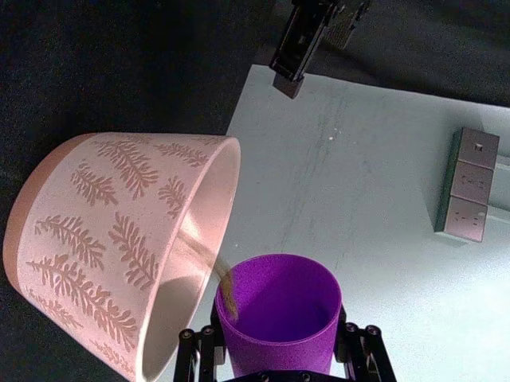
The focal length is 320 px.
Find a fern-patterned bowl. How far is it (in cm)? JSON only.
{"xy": [104, 239], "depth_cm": 12.0}
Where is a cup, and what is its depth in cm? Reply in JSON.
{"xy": [279, 311], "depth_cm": 16.4}
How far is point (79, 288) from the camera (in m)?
0.123
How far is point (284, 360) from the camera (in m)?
0.122
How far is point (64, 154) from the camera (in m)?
0.146
